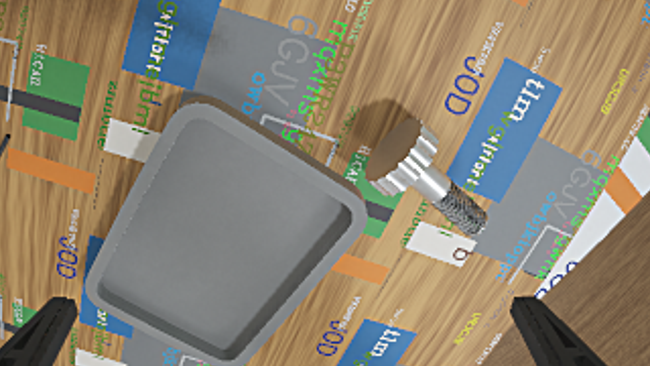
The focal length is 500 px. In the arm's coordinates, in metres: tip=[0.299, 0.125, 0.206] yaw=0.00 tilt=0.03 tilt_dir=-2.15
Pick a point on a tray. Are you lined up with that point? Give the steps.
Tray: pixel (222, 234)
Going straight down, the gripper lands at: (297, 111)
Gap right in the picture ≈ -0.041 m
Gap up in the picture ≈ -0.067 m
Picture right, in the arm's axes = (cos(yaw), sin(yaw)) = (cos(0.00), sin(0.00)) = (1.000, 0.000)
Picture up, in the arm's axes = (-sin(yaw), cos(yaw)) = (0.000, 1.000)
Move = gap right · picture right + gap up · picture up = -0.041 · (1.000, 0.000) + (-0.067) · (0.000, 1.000) = (-0.041, -0.067) m
Goal = tip + move = (0.299, 0.125) + (-0.041, -0.067) = (0.258, 0.058) m
Length of the move = √((-0.041)² + (-0.067)²) = 0.079 m
Lined up (within 0.02 m)? 0.079 ≥ 0.02, so no
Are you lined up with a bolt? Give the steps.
Bolt: pixel (409, 161)
Going straight down, the gripper lands at: (297, 111)
Gap right in the picture ≈ 0.048 m
Gap up in the picture ≈ -0.009 m
Picture right, in the arm's axes = (cos(yaw), sin(yaw)) = (cos(0.00), sin(0.00)) = (1.000, 0.000)
Picture up, in the arm's axes = (-sin(yaw), cos(yaw)) = (0.000, 1.000)
Move = gap right · picture right + gap up · picture up = 0.048 · (1.000, 0.000) + (-0.009) · (0.000, 1.000) = (0.048, -0.009) m
Goal = tip + move = (0.299, 0.125) + (0.048, -0.009) = (0.347, 0.116) m
Length of the move = √(0.048² + (-0.009)²) = 0.049 m
Lined up (within 0.02 m)? 0.049 ≥ 0.02, so no
